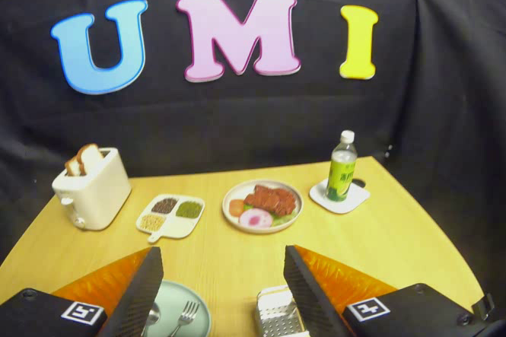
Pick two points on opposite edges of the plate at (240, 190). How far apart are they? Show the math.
Physical size ≈ 20.0 cm
Edges: (222, 206), (302, 206)
Size in the image = 302 - 222 = 80 px
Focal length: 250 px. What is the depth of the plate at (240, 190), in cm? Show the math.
Depth = focal length · physical size / size in the image = 250 · 20.0 / 80 = 62.5 cm
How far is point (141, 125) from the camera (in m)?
0.74
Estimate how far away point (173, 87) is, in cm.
68.9
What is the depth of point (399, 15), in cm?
58.9
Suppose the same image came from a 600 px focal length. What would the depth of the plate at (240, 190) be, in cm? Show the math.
Depth = focal length · physical size / size in the image = 600 · 20.0 / 80 = 150.0 cm
